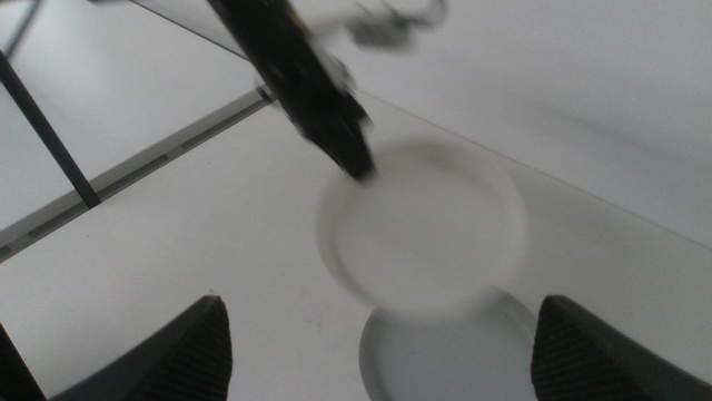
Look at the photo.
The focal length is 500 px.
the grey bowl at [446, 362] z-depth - 489 millimeters
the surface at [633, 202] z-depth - 605 millimeters
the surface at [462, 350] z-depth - 498 millimeters
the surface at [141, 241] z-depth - 648 millimeters
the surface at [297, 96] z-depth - 406 millimeters
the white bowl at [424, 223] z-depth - 630 millimeters
